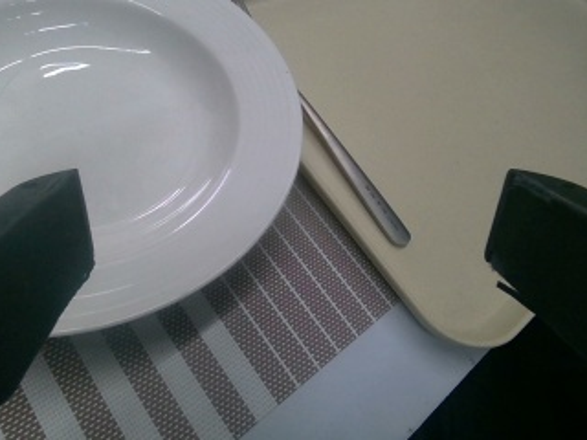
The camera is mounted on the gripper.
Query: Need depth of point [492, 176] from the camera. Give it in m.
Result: about 0.26 m
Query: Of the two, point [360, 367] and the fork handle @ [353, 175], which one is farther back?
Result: the fork handle @ [353, 175]
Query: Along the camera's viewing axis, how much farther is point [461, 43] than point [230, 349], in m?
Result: about 0.13 m
